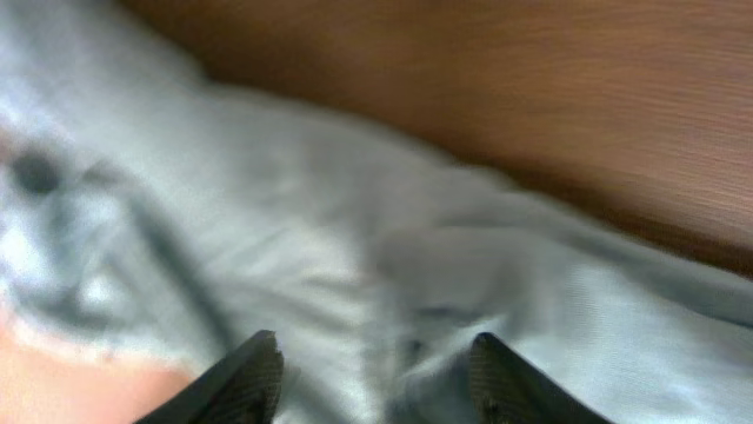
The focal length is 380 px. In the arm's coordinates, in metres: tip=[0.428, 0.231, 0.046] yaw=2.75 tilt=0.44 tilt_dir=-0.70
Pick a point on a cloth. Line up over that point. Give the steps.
Cloth: pixel (370, 247)
Where the gripper would land: (429, 269)
Offset right in the picture ≈ -0.024 m
Offset up in the picture ≈ 0.005 m
Picture right, in the arm's axes = (cos(yaw), sin(yaw)) = (cos(2.75), sin(2.75)) = (-0.924, 0.382)
Picture up, in the arm's axes = (-sin(yaw), cos(yaw)) = (-0.382, -0.924)
Move = offset right × picture right + offset up × picture up = -0.024 × (-0.924, 0.382) + 0.005 × (-0.382, -0.924) = (0.020, -0.014) m
New position = tip + move = (0.428, 0.231) + (0.020, -0.014) = (0.448, 0.217) m
Distance to move = √(0.020² + (-0.014)²) = 0.024 m
Lined up before the move (within 0.02 m)? 0.024 ≥ 0.02, so no
